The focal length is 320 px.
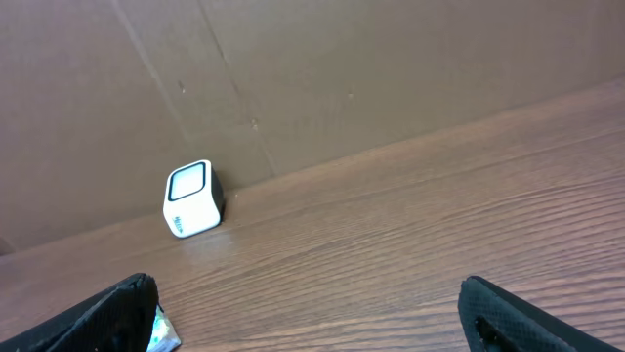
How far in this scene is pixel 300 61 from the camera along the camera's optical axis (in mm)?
562

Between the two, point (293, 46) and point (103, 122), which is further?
point (103, 122)

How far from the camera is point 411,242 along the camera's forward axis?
1.203ft

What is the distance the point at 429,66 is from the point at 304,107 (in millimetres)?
232

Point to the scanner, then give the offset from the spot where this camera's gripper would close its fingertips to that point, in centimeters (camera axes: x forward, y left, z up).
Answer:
(191, 198), offset (44.3, 20.0, -0.6)

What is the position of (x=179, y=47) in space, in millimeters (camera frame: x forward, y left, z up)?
(564, 234, 228)

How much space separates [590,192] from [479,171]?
12.4 cm

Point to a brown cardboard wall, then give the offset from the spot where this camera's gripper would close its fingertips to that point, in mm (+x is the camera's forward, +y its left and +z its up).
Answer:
[341,67], offset (467, -56, 224)

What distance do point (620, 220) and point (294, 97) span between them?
475mm

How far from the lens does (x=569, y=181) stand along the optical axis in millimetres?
368

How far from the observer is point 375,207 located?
1.477 ft

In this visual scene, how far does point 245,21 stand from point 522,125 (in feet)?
1.617

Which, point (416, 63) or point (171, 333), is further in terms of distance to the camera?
point (416, 63)

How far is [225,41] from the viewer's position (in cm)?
55.5

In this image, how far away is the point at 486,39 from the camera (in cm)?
52.5

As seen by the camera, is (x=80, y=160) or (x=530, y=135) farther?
(x=80, y=160)

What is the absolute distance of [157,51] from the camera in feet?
1.868

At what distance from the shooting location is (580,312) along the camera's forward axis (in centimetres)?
24.1

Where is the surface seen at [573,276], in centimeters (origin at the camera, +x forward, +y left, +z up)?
(26.7, -22.5, -8.6)
